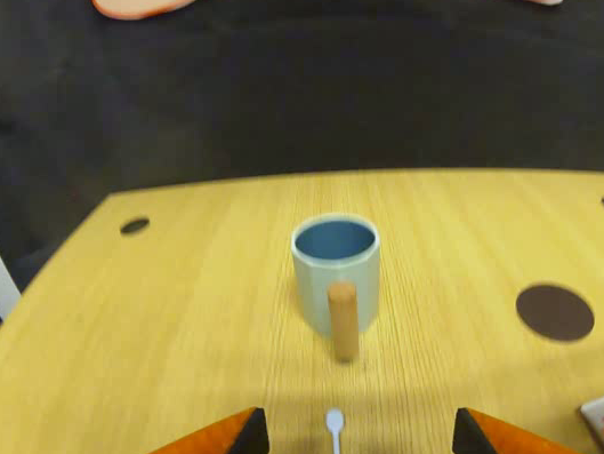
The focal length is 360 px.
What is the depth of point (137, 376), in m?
0.28
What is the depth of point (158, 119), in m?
0.53
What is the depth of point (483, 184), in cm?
57.9
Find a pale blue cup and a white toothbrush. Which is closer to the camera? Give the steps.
Pale blue cup: at (336, 239), depth ≈ 34.5 cm
White toothbrush: at (336, 416), depth ≈ 25.4 cm
Compare the depths: 25.4 < 34.5
Closer to the camera: white toothbrush
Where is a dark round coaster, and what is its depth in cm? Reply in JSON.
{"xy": [554, 310], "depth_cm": 33.6}
